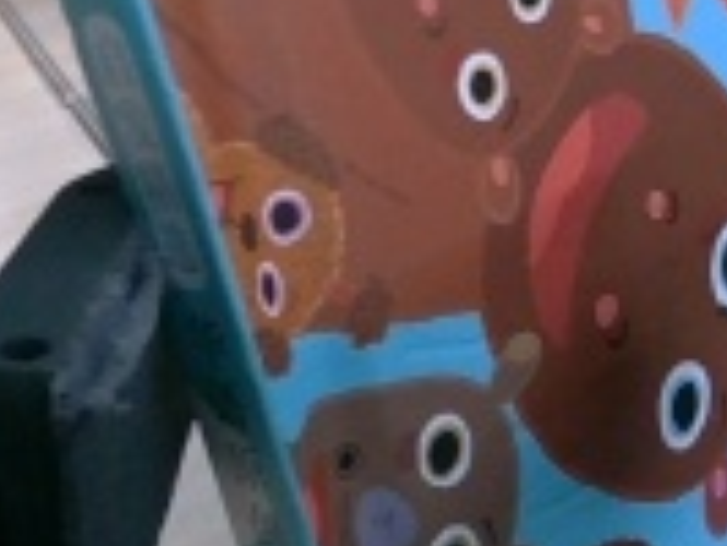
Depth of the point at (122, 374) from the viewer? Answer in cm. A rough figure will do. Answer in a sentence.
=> It's about 8 centimeters away.
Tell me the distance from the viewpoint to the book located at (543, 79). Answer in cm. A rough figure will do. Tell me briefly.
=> Looks like 9 centimeters.
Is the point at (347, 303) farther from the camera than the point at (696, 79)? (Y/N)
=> N
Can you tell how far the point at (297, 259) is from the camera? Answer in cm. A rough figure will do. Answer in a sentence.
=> Its depth is about 8 centimeters.
